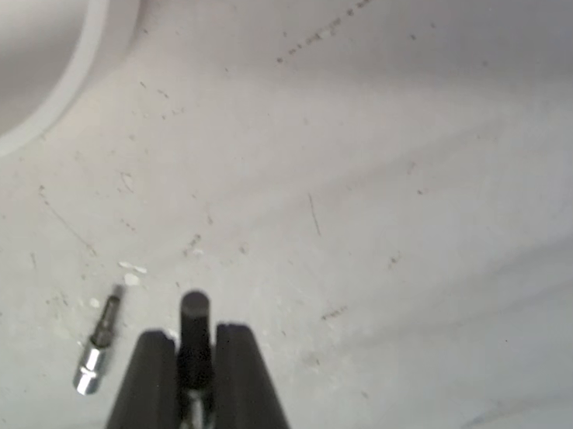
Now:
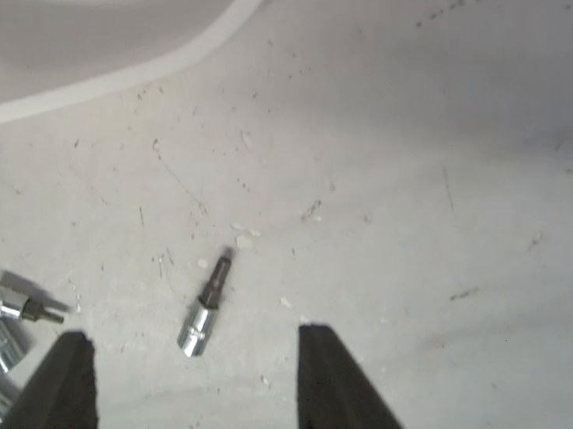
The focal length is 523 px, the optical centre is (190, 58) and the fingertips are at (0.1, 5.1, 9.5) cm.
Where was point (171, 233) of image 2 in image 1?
[62, 276]
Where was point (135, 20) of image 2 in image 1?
[8, 70]
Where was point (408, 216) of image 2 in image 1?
[279, 245]
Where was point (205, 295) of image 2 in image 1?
[96, 335]
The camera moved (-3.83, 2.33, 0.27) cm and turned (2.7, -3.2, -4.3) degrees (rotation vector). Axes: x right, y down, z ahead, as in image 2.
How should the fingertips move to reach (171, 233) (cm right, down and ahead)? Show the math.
Match in image 1: (62, 276)
Lens distortion: small
Without the rotation = (62, 276) rotated by (-2.7, 3.2, 4.3) degrees = (73, 293)
Disparity in x = 73 - 171 = -98 px
Pixels from centre = 73 - 190 = -117 px
Depth = (focal length × move right - pixels from centre × move ahead) / disparity = (523 × (-3.83) - (-117) × 0.27) / (-98) = (-2003.09 - (-31.59)) / (-98) = -1971.5 / (-98) = 20.1 cm
Right of the camera ≈ -0.8 cm
Down from the camera ≈ 6.3 cm
From the fingertips = (right, down, depth) - fingertips = (-0.8, 6.3, 20.1) - (0.1, 5.1, 9.5) = (-0.9, 1.2, 10.6) cm
If I closed now, would that point be between the fingertips? no
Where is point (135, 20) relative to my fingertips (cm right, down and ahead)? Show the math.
Match in image 1: (8, 70)
Lens distortion: small
Without the rotation = (8, 70) rotated by (-2.7, 3.2, 4.3) degrees = (39, 82)
Disparity in x = 39 - 135 = -96 px
Pixels from centre = 39 - 190 = -151 px
Depth = (focal length × move right - pixels from centre × move ahead) / disparity = (523 × (-3.83) - (-151) × 0.27) / (-96) = (-2003.09 - (-40.77)) / (-96) = -1962.32 / (-96) = 20.4 cm
Right of the camera = (x - centre x) × depth / focal length = (135 - 190) × 20.4 / 523 = -2.1 cm
Down from the camera = (y - centre y) × depth / focal length = (20 - 58) × 20.4 / 523 = -1.5 cm
From the fingertips = (right, down, depth) - fingertips = (-2.1, -1.5, 20.4) - (0.1, 5.1, 9.5) = (-2.2, -6.6, 10.9) cm
If I closed now, would that point be between the fingertips? no
